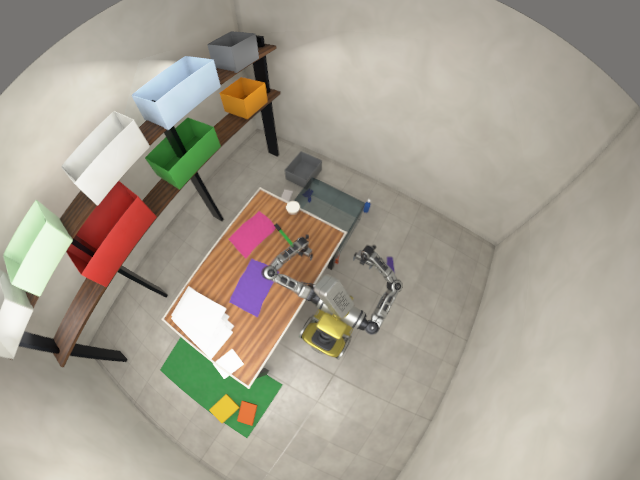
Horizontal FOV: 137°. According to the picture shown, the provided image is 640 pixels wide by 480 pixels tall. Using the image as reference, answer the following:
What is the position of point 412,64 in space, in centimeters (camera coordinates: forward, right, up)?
(170.4, 73.0, 138.6)

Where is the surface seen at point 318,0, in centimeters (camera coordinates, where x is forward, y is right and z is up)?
(154.9, -1.2, 194.2)

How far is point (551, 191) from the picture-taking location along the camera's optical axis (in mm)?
1772

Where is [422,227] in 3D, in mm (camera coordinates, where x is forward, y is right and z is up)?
(2879, 1165, 142)

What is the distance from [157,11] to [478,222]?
12.393 feet

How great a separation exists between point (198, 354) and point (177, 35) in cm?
294.9

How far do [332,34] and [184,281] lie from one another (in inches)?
109.31

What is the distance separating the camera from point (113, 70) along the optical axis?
1.29 m

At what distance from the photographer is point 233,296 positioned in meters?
1.77

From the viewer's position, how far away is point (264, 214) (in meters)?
2.05

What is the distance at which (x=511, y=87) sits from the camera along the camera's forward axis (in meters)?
1.37

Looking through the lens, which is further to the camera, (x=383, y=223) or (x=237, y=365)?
(x=383, y=223)

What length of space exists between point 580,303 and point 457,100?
5.694 feet

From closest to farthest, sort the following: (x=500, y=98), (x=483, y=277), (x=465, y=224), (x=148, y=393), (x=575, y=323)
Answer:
(x=575, y=323), (x=500, y=98), (x=148, y=393), (x=483, y=277), (x=465, y=224)

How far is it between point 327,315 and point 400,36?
2.08 metres

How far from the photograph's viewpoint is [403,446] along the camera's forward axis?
1.91m

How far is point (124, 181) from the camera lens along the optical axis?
1.97 metres

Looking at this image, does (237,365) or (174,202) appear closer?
(237,365)

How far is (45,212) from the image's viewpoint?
37.60 inches

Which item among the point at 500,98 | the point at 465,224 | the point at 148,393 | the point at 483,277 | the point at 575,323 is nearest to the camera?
the point at 575,323

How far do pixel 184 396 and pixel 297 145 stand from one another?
3223 millimetres

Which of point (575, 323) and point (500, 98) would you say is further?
point (500, 98)

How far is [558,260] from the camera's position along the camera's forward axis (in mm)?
1452
